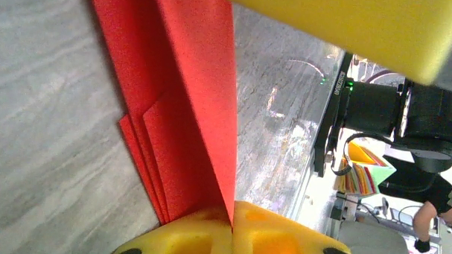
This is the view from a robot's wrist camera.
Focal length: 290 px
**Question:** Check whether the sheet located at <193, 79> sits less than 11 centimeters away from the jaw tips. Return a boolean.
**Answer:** True

